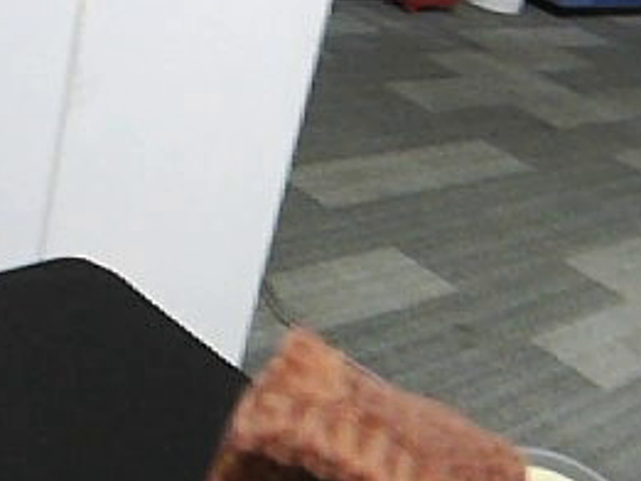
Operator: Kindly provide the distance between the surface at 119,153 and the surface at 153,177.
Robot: 0.08 m
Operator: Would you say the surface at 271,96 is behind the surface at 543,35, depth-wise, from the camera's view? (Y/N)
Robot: N
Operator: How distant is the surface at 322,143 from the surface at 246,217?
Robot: 2.27 m
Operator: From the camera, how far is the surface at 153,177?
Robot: 1.46 m
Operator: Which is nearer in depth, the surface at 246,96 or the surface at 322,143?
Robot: the surface at 246,96
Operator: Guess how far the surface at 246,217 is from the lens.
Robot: 1.64 m
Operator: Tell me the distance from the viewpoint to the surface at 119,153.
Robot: 1.40 m
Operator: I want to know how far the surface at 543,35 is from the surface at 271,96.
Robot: 4.32 m
